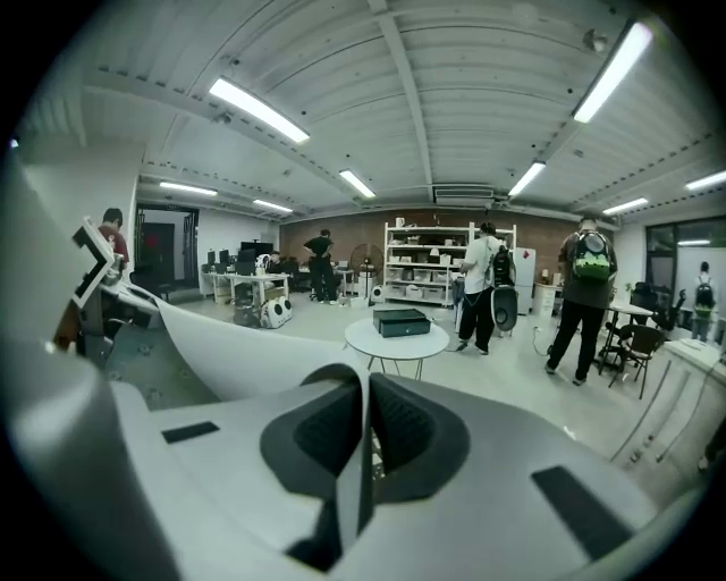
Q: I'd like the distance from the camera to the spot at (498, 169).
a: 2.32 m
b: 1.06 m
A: a
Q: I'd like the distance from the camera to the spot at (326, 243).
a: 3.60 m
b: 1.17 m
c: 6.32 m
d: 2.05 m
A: a
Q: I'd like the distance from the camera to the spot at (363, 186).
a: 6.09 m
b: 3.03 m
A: b
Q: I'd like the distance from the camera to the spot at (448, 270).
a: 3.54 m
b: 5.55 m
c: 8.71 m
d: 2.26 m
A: a
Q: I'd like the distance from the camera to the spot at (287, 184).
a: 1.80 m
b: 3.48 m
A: b
